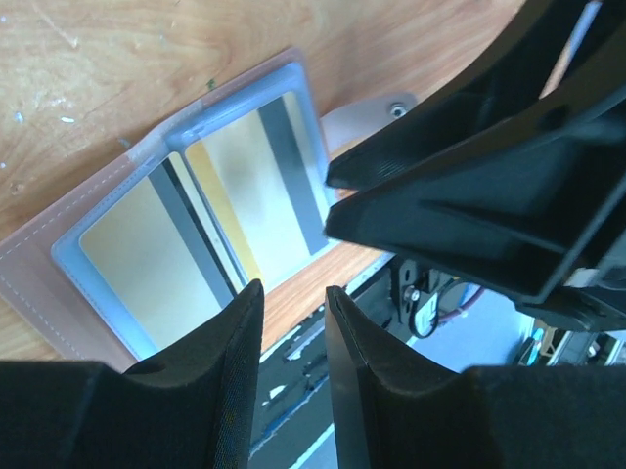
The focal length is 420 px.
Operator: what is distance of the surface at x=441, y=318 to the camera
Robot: Estimated at 17.3 inches.
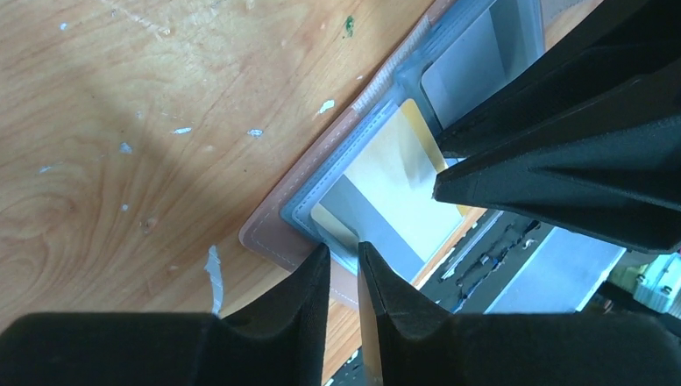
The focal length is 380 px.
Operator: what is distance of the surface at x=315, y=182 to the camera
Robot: Estimated at 5.2 inches.
